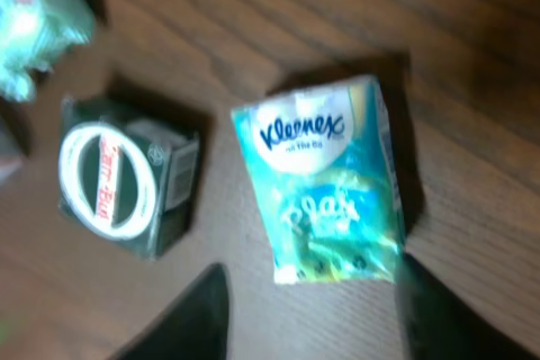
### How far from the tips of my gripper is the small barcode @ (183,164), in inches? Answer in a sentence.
The fingertips are 3.7 in from the small barcode @ (183,164).

